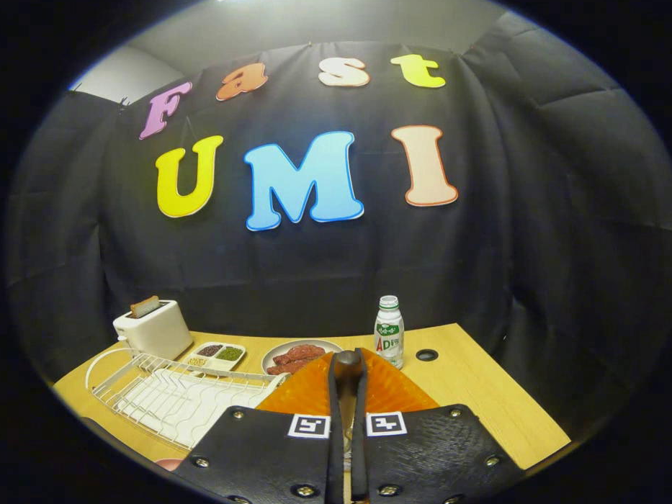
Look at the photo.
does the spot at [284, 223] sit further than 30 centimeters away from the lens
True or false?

true

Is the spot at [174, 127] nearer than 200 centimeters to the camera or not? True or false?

true

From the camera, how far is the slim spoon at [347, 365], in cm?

10.5

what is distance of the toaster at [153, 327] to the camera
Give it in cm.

42.6

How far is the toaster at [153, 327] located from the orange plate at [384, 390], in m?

0.605

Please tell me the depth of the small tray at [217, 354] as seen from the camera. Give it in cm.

50.8

